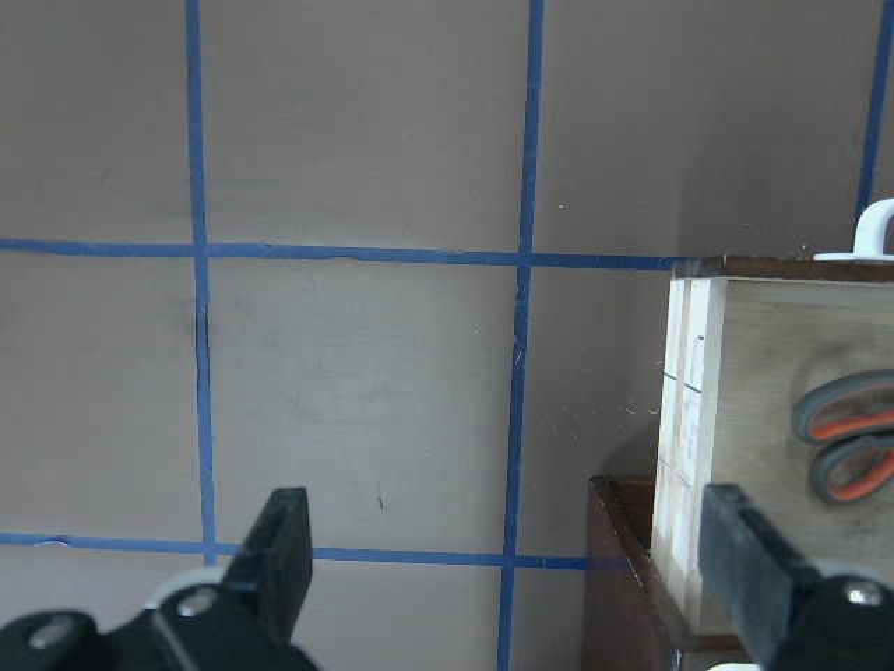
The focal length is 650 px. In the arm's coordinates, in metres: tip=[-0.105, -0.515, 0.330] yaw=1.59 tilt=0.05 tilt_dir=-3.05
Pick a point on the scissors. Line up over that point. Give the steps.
Scissors: at (845, 413)
Going straight down, the gripper lands at: (485, 317)
Offset right in the picture ≈ 0.200 m
Offset up in the picture ≈ -0.041 m
Picture right, in the arm's axes = (cos(yaw), sin(yaw)) = (cos(1.59), sin(1.59)) = (-0.019, 1.000)
Picture up, in the arm's axes = (-sin(yaw), cos(yaw)) = (-1.000, -0.019)
Move = offset right * picture right + offset up * picture up = 0.200 * (-0.019, 1.000) + (-0.041) * (-1.000, -0.019) = (0.037, 0.201) m
Target = tip + move = (-0.105, -0.515) + (0.037, 0.201) = (-0.068, -0.314) m
Distance to move = sqrt(0.037^2 + 0.201^2) = 0.204 m
Lined up already (within 0.02 m)? 0.204 >= 0.02, so no
